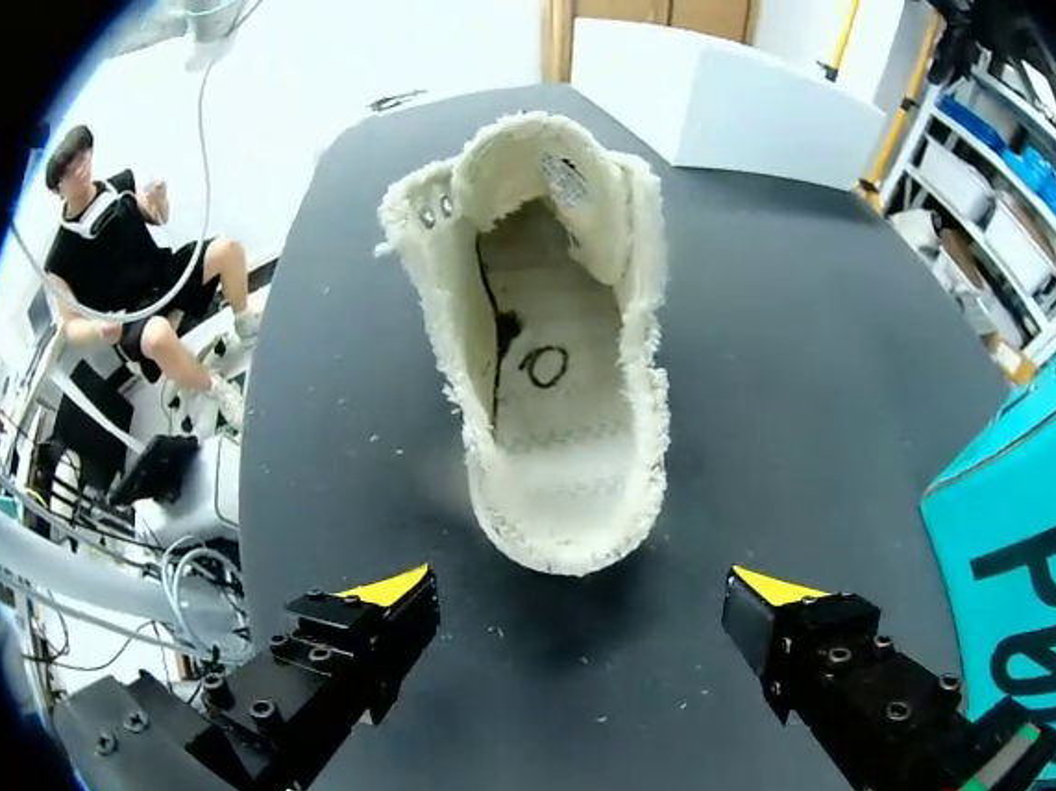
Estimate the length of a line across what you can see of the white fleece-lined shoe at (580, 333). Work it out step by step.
Real size: about 7.2 cm
Edges: (447, 379), (658, 307)
Size in pixels = sqrt((658 - 447)^2 + (379 - 307)^2) = 223 px
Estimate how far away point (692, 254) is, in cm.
24.4
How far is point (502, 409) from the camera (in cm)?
16.6
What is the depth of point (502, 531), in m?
0.113
